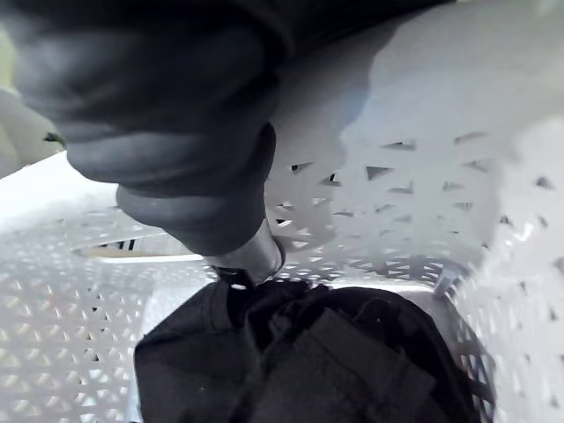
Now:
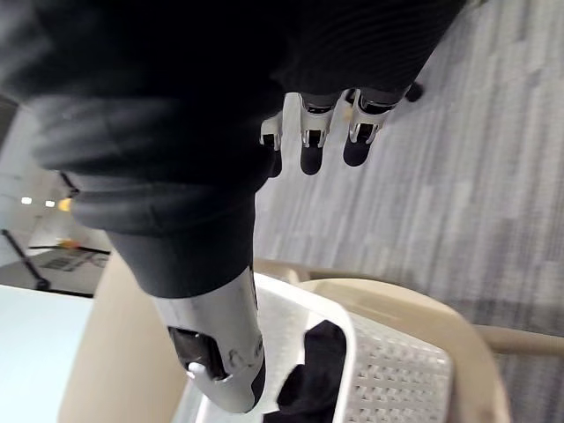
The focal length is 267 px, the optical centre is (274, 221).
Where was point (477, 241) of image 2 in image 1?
hidden
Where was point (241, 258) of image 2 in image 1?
on the gripper
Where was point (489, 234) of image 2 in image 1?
hidden
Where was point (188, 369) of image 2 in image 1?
on the gripper
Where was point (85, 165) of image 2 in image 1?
on the gripper
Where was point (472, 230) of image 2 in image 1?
hidden
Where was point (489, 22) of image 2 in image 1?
out of view
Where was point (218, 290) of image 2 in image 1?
on the gripper
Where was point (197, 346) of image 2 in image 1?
on the gripper
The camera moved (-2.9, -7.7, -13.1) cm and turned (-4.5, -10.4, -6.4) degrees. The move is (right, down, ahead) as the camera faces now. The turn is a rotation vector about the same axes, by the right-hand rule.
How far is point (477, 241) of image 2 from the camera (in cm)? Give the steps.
In image 1: hidden, so can't triangulate
Depth by eye ~ 62.8 cm
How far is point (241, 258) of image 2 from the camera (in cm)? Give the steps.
In image 1: it moves with the camera, so can't triangulate
Depth by eye ~ 6.3 cm
